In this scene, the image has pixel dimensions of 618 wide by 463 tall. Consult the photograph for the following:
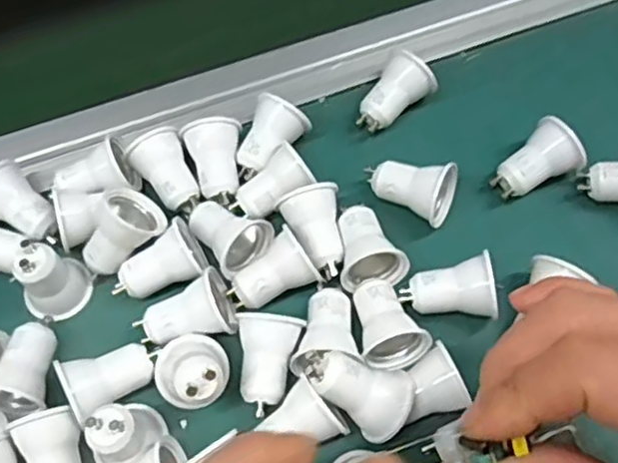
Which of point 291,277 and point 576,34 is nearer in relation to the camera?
point 291,277

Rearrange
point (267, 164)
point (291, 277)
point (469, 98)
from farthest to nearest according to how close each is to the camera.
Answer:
point (469, 98) → point (267, 164) → point (291, 277)

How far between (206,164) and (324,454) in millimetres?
162

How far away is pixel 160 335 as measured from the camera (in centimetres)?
31.9

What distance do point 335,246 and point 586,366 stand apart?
0.164m

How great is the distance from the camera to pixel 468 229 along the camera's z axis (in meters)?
0.361

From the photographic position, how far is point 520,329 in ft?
0.735

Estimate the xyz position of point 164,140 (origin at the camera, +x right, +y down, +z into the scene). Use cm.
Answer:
(-7.7, -4.9, 35.7)

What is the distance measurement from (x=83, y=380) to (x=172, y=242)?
7.5cm

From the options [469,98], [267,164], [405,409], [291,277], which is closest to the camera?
[405,409]

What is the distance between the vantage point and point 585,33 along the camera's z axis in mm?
423

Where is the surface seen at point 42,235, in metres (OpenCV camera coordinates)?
(-0.140, 0.002, 0.351)

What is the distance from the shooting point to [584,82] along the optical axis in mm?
421

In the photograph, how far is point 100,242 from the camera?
1.088 feet

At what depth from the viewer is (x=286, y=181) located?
346 mm

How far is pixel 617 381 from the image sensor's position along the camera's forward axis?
0.185 meters

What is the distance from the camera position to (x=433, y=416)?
11.52 inches

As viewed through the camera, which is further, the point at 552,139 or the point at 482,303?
the point at 552,139

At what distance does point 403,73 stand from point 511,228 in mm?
105

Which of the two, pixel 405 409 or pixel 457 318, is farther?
pixel 457 318

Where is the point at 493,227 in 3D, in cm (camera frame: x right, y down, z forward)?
(10.2, -0.2, 36.5)

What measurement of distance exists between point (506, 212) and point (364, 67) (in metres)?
0.123

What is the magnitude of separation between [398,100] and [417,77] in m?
0.017
